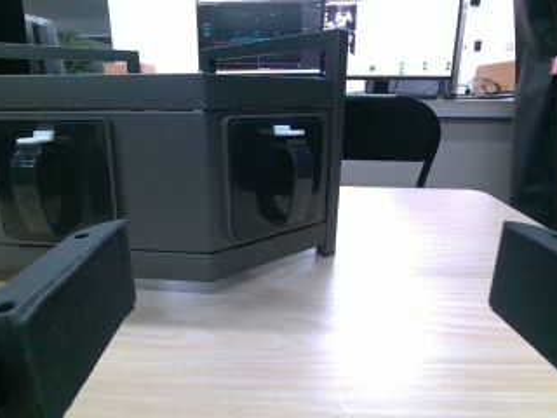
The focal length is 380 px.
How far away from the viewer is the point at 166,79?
171 millimetres

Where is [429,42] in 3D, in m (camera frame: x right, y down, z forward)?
(0.678, -0.748, 1.700)

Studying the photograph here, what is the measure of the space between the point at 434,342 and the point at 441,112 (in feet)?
5.101

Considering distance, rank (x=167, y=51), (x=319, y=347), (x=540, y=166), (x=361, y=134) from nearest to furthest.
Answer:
(x=319, y=347)
(x=361, y=134)
(x=540, y=166)
(x=167, y=51)

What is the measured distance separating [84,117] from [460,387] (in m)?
0.197

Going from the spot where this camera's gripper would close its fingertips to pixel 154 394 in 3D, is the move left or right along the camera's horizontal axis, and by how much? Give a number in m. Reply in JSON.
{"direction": "left", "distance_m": 0.052}

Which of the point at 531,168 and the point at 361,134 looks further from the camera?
the point at 531,168

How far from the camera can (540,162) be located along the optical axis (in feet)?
4.008

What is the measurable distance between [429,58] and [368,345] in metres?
1.844

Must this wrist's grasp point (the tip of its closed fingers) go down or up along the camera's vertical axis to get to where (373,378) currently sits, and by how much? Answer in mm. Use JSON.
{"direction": "down", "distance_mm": 57}

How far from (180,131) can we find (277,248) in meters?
0.086

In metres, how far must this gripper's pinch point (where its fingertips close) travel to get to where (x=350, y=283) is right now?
0.114

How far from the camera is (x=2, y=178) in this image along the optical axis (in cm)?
19.5

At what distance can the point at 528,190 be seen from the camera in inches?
49.43

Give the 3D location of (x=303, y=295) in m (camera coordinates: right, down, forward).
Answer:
(0.013, 0.046, 0.201)

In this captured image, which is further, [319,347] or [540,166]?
[540,166]

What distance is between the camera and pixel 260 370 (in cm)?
14.6

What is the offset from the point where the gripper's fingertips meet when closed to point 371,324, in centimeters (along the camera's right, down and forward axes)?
(3.5, 4.7, 6.4)

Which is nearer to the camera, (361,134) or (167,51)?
(361,134)

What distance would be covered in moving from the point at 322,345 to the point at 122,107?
0.463ft

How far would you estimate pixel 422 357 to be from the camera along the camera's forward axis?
0.505ft

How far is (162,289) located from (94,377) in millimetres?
67

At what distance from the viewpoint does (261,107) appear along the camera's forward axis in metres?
0.189

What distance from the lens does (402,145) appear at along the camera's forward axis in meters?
1.033

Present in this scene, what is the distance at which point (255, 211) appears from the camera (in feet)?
0.650

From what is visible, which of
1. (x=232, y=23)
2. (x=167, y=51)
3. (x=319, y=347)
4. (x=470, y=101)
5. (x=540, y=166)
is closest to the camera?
(x=319, y=347)

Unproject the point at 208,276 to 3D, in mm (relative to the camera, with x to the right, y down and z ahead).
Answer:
(-35, 34, 190)
